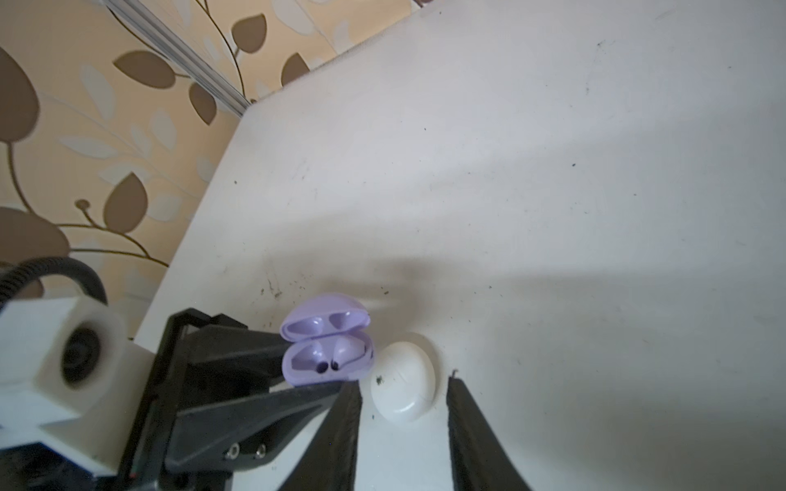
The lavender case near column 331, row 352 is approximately 0.044 metres in width.
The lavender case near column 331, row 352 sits 0.161 metres from the camera.
